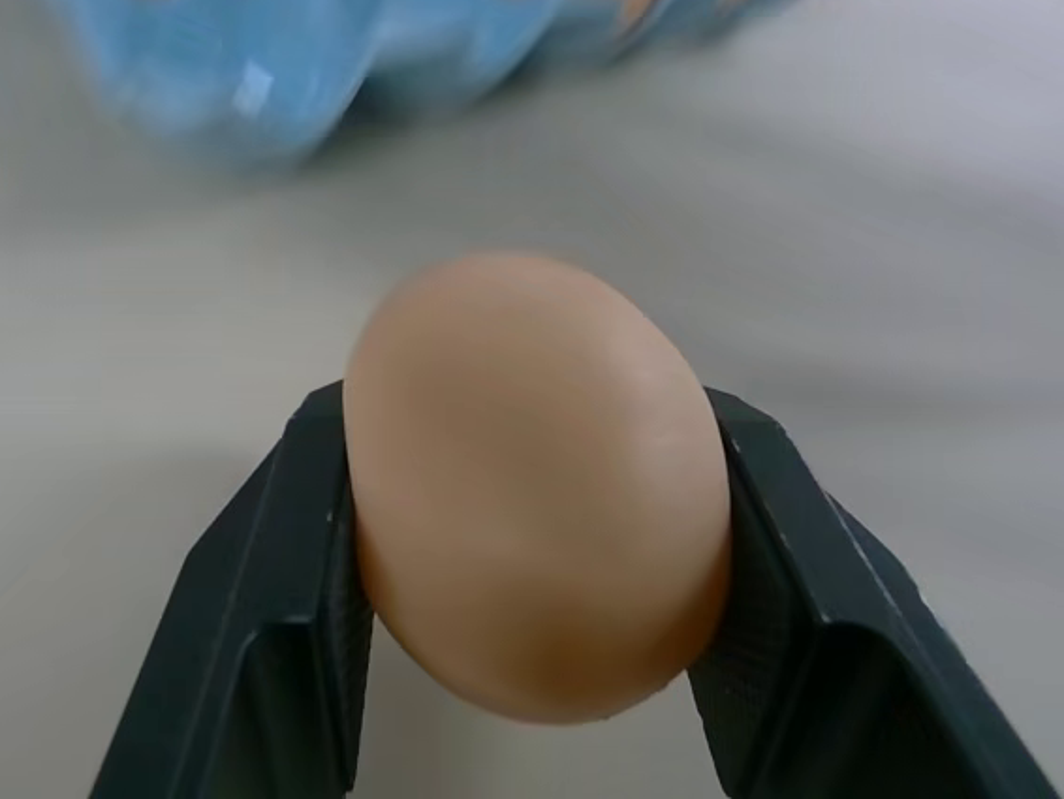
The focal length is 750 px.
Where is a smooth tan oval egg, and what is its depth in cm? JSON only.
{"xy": [536, 485], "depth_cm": 6.4}
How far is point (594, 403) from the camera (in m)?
0.07
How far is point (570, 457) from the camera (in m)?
0.07
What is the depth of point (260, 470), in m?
0.07
